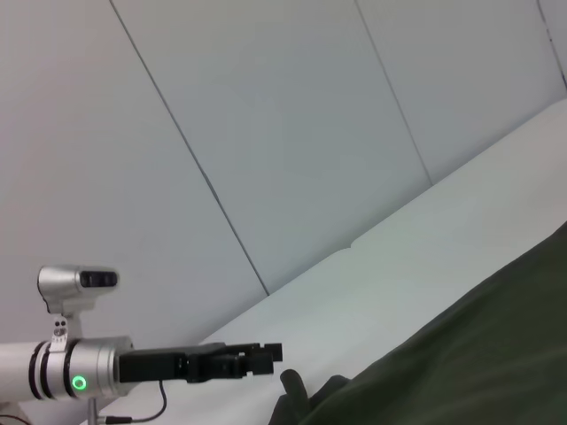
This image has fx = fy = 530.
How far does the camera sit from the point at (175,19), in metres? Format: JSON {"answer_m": 0.810}
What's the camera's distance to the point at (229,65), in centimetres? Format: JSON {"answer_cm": 85.1}
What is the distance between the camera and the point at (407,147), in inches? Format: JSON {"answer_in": 39.4}
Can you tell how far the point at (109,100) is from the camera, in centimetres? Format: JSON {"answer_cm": 78.6}
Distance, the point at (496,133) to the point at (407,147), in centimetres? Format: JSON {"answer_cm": 21.3}
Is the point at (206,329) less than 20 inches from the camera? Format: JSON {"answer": false}
